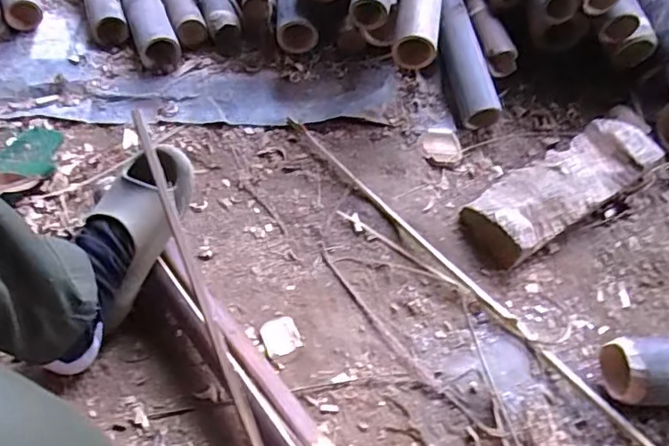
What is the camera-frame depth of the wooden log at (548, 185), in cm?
78.4
